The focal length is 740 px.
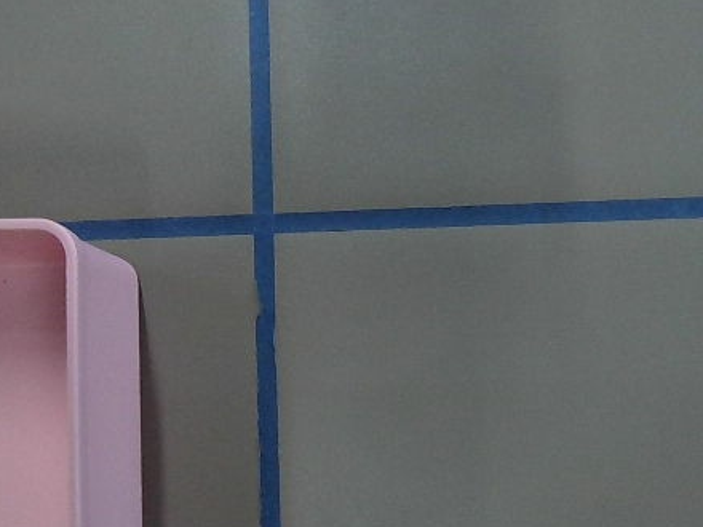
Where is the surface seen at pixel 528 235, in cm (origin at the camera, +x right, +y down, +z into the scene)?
(8.7, -1.4, 37.0)

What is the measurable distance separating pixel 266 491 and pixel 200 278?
0.363 feet

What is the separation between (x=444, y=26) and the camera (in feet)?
1.23

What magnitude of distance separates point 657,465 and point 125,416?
10.04 inches

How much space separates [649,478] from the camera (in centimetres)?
36.5

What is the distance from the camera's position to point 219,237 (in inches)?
14.60

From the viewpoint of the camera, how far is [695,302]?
0.37 m

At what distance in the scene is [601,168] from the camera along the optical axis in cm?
37.1

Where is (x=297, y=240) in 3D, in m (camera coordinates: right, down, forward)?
(-0.027, -0.012, 0.371)

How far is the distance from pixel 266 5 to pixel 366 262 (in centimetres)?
14.1

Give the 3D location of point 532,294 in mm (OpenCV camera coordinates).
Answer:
(89, 15, 369)

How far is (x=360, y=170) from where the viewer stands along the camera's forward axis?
1.219 ft

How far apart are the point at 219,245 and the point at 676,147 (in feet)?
0.76

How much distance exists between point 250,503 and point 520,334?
0.16 metres

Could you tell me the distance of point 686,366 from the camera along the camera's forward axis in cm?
36.7

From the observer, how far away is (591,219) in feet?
1.22

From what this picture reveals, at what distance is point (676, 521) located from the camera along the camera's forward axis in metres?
0.36

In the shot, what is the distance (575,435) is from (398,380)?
3.54 inches
